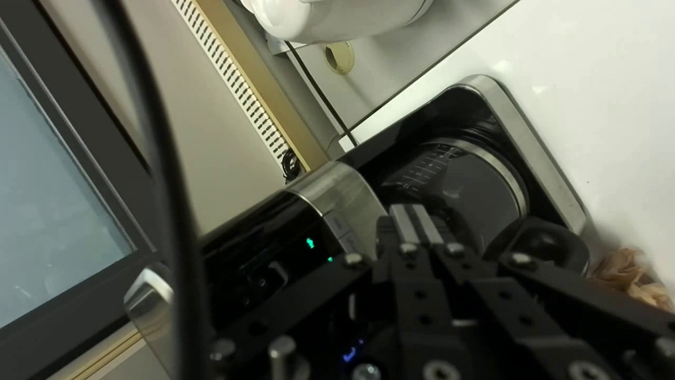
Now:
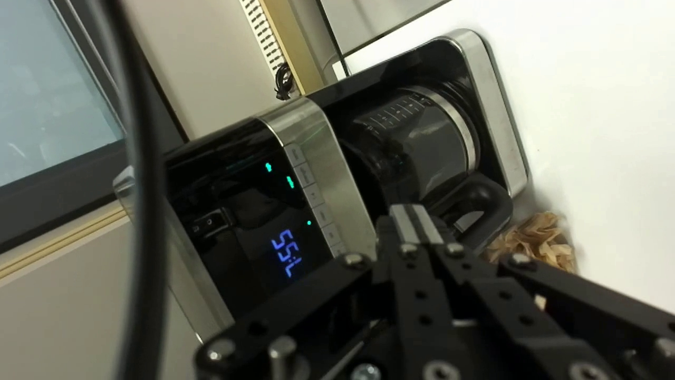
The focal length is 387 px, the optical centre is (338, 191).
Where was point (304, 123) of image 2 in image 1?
[340, 187]
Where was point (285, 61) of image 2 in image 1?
[288, 147]
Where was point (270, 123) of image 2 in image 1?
[302, 193]
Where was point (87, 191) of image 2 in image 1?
[95, 318]
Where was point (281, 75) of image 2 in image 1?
[287, 161]
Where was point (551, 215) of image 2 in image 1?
[627, 251]
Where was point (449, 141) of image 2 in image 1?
[493, 186]
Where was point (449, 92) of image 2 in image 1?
[475, 137]
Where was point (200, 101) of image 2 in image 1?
[208, 202]
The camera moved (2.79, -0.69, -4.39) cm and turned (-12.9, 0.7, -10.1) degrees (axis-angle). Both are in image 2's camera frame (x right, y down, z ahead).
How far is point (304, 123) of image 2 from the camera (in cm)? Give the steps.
Same point in image 1: (340, 187)
Lens distortion: small
Without the rotation = (340, 187) rotated by (12.9, -0.7, 10.1) degrees = (344, 99)
Shift in x = 344 − 304 = 40 px
Pixels from centre = 344 − 338 = 6 px
Depth = (focal length × move right − pixels from centre × move ahead) ÷ shift = (387 × 2.79 − 6 × (-4.39)) ÷ 40 = (1079.73 − (-26.34)) ÷ 40 = 1106.07 ÷ 40 = 27.7 cm
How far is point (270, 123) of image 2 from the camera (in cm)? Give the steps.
Same point in image 1: (302, 193)
Lens distortion: small
Without the rotation = (302, 193) rotated by (12.9, -0.7, 10.1) degrees = (304, 98)
Shift in x = 304 − 270 = 34 px
Pixels from centre = 304 − 338 = -34 px
Depth = (focal length × move right − pixels from centre × move ahead) ÷ shift = (387 × 2.79 − (-34) × (-4.39)) ÷ 34 = (1079.73 − 149.26) ÷ 34 = 930.47 ÷ 34 = 27.4 cm
